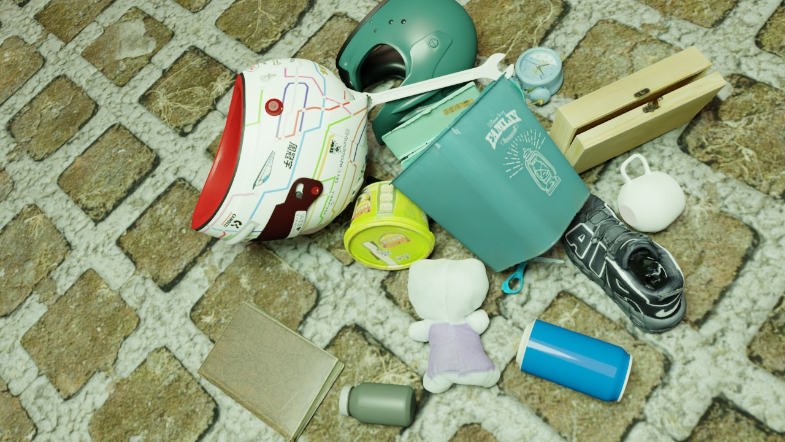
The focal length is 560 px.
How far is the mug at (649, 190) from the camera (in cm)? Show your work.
Endpoints: (639, 153), (639, 231)
Physical size ~ 12.0 cm
Apparent size = 231 - 153 = 78 px
Depth = focal length * physical size / apparent size = 560 * 12.0 / 78 = 86.2 cm
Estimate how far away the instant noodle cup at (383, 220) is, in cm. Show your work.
Endpoints: (343, 238), (435, 238)
Physical size ~ 15.1 cm
Apparent size = 435 - 343 = 92 px
Depth = focal length * physical size / apparent size = 560 * 15.1 / 92 = 91.9 cm
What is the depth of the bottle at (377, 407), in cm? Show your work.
Endpoints: (339, 400), (416, 407)
Physical size ~ 11.7 cm
Apparent size = sqrt((416 - 339)**2 + (407 - 400)**2) = 77 px
Depth = focal length * physical size / apparent size = 560 * 11.7 / 77 = 85.1 cm
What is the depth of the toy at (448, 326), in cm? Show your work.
Endpoints: (428, 259), (444, 391)
Physical size ~ 20.5 cm
Apparent size = sqrt((444 - 428)**2 + (391 - 259)**2) = 133 px
Depth = focal length * physical size / apparent size = 560 * 20.5 / 133 = 86.3 cm
